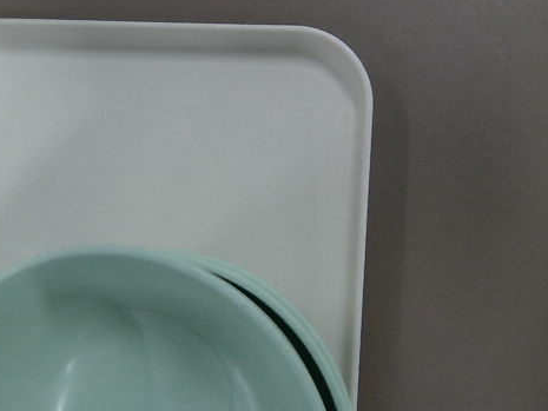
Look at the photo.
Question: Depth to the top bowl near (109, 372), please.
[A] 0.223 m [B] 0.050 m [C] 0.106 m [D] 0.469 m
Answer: A

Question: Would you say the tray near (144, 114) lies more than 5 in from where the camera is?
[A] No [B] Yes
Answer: B

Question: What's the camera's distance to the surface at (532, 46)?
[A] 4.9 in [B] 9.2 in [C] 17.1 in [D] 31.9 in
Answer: B

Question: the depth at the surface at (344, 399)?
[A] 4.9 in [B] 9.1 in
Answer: B

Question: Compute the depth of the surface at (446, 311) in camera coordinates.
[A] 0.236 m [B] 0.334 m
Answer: A

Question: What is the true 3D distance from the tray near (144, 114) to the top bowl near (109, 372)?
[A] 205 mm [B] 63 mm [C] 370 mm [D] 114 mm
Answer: D

